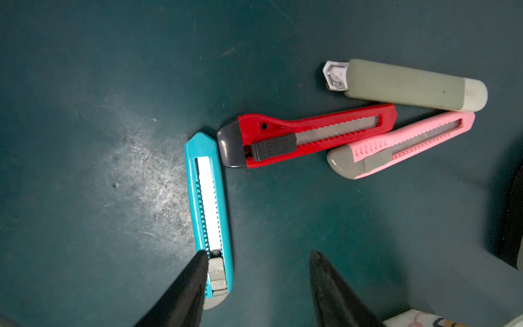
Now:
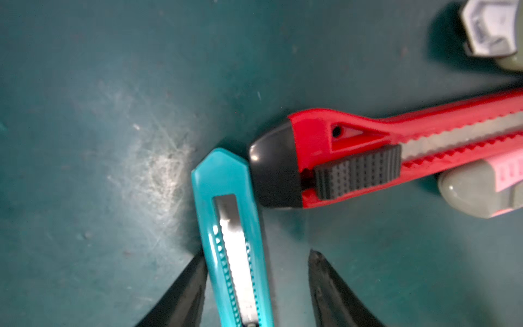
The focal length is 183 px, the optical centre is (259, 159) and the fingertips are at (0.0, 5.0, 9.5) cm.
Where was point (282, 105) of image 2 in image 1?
[236, 111]
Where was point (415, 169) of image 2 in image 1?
[308, 147]
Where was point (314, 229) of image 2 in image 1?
[258, 187]
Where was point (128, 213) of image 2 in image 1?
[144, 171]
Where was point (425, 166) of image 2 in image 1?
[313, 146]
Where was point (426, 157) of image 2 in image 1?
[313, 142]
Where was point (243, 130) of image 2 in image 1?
[214, 123]
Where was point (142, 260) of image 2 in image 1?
[151, 202]
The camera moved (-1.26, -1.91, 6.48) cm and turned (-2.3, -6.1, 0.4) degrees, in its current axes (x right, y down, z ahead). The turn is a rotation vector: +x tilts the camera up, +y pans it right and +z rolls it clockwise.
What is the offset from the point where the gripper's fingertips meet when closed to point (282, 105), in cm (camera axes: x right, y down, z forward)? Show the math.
Same point in image 1: (236, 111)
Lens distortion: small
Without the rotation = (236, 111) rotated by (2.3, 6.1, -0.4) degrees = (255, 104)
Parallax in x = 255 - 282 = -27 px
Pixels from centre = 255 - 259 = -4 px
Depth = (focal length * move right - pixels from centre * move ahead) / parallax = (183 * (-1.26) - (-4) * 6.48) / (-27) = (-230.58 - (-25.92)) / (-27) = -204.66 / (-27) = 7.6 cm
Right of the camera = (x - centre x) * depth / focal length = (282 - 259) * 7.6 / 183 = 1.0 cm
Down from the camera = (y - centre y) * depth / focal length = (105 - 159) * 7.6 / 183 = -2.2 cm
Offset = (right, down, depth) - fingertips = (1.0, -2.2, 7.6) - (0.0, 5.0, 9.5) = (1.0, -7.2, -1.9) cm
Would closing now pinch that exact spot? no
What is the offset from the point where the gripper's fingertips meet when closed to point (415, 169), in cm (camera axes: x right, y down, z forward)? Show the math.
Same point in image 1: (308, 147)
Lens distortion: small
Without the rotation = (308, 147) rotated by (2.3, 6.1, -0.4) degrees = (330, 139)
Parallax in x = 330 - 415 = -85 px
Pixels from centre = 330 - 259 = 71 px
Depth = (focal length * move right - pixels from centre * move ahead) / parallax = (183 * (-1.26) - 71 * 6.48) / (-85) = (-230.58 - 460.08) / (-85) = -690.66 / (-85) = 8.1 cm
Right of the camera = (x - centre x) * depth / focal length = (415 - 259) * 8.1 / 183 = 6.9 cm
Down from the camera = (y - centre y) * depth / focal length = (169 - 159) * 8.1 / 183 = 0.4 cm
Offset = (right, down, depth) - fingertips = (6.9, 0.4, 8.1) - (0.0, 5.0, 9.5) = (6.9, -4.6, -1.4) cm
Would closing now pinch that exact spot? no
